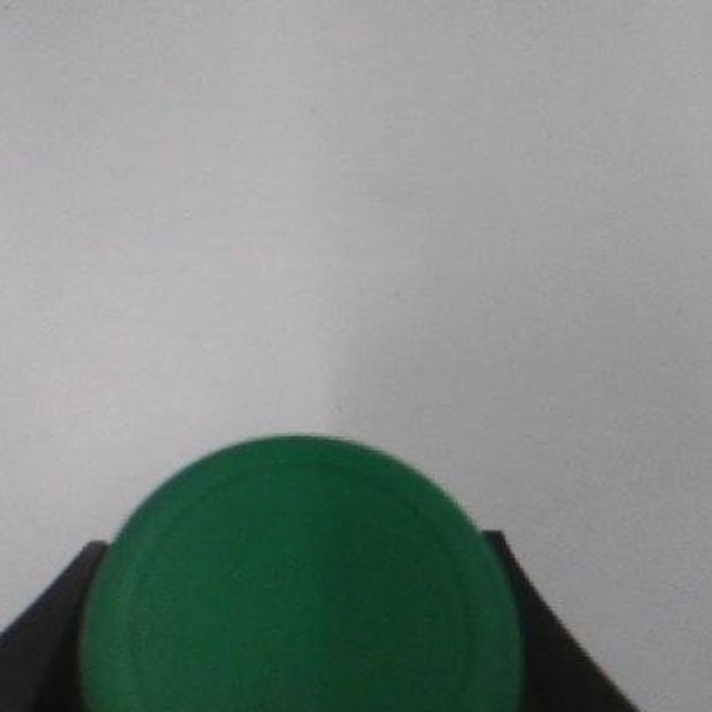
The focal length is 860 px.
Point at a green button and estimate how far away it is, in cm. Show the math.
Pixel: (300, 657)
Edges: (82, 634), (518, 634)
Apparent span = 518 - 82 = 436 px
Actual span ≈ 4.0 cm
Depth = focal length * actual span / apparent span = 860 * 4.0 / 436 = 7.9 cm
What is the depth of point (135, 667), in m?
0.076
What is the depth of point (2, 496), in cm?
16.1
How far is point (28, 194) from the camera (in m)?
0.196
